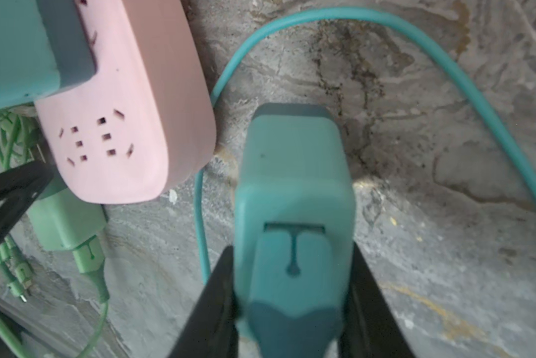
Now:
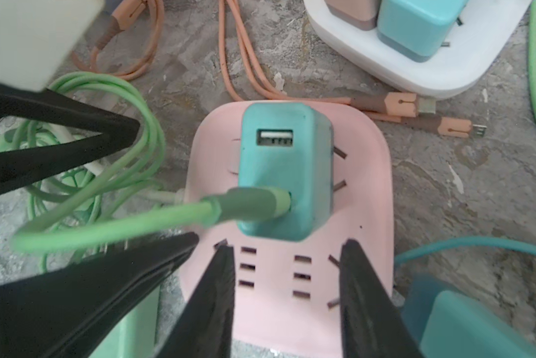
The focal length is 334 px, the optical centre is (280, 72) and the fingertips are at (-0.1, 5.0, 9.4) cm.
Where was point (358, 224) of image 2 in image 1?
[115, 68]
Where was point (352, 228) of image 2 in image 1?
[113, 74]
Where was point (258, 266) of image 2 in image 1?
[83, 141]
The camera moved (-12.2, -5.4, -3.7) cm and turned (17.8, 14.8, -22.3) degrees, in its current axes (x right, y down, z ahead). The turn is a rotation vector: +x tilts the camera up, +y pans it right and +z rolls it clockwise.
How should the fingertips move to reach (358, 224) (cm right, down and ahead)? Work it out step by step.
Match in image 1: (115, 68)
Lens distortion: small
With the camera's turn undone = (115, 68) rotated by (-17.8, -14.8, 22.3) degrees = (-17, 85)
Shift in x = -17 - 358 = -375 px
Pixels from centre = -17 - 280 = -297 px
Depth = (focal length * move right - pixels from centre * move ahead) / shift = (334 * (-12.2) - (-297) * (-3.7)) / (-375) = (-4074.8 - 1098.9) / (-375) = -5173.7 / (-375) = 13.8 cm
Right of the camera ≈ 3.2 cm
Down from the camera ≈ 5.9 cm
From the fingertips = (right, down, depth) - fingertips = (3.2, 5.9, 13.8) - (-0.1, 5.0, 9.4) = (3.3, 0.9, 4.4) cm
Would the fingertips close on that exact spot? no
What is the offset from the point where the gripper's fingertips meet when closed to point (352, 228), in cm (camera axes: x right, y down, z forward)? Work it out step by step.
Match in image 1: (113, 74)
Lens distortion: small
With the camera's turn undone = (113, 74) rotated by (-17.8, -14.8, 22.3) degrees = (-25, 91)
Shift in x = -25 - 352 = -377 px
Pixels from centre = -25 - 280 = -305 px
Depth = (focal length * move right - pixels from centre * move ahead) / shift = (334 * (-12.2) - (-305) * (-3.7)) / (-377) = (-4074.8 - 1128.5) / (-377) = -5203.3 / (-377) = 13.8 cm
Right of the camera ≈ 3.0 cm
Down from the camera ≈ 6.1 cm
From the fingertips = (right, down, depth) - fingertips = (3.0, 6.1, 13.8) - (-0.1, 5.0, 9.4) = (3.1, 1.1, 4.4) cm
Would the fingertips close on that exact spot? no
